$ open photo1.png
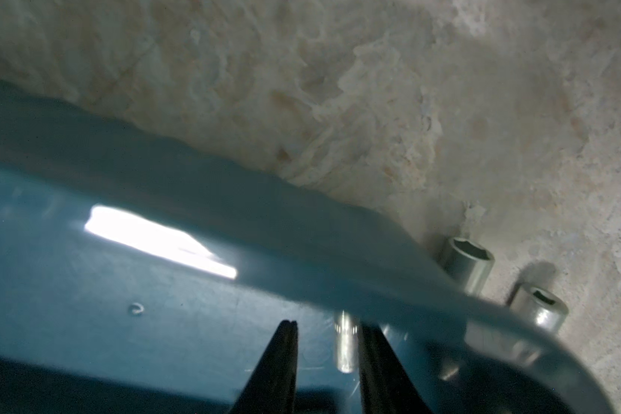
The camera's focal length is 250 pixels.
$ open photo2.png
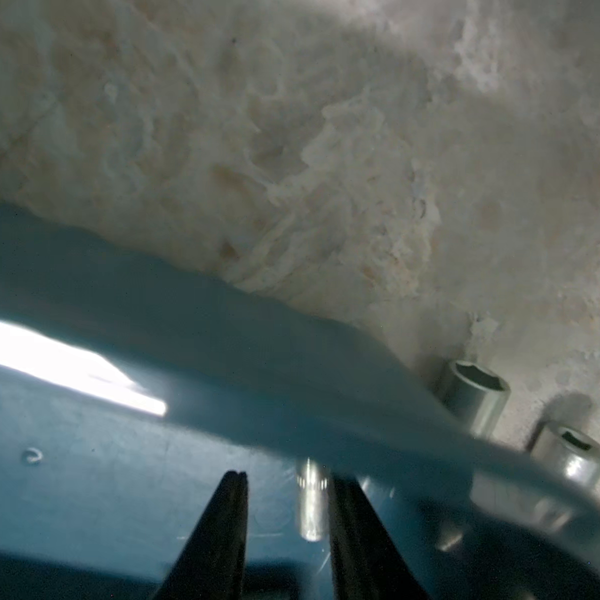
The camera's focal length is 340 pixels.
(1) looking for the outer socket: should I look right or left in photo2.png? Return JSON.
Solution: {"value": "right"}
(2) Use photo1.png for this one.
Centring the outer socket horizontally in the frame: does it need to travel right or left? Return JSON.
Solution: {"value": "left"}
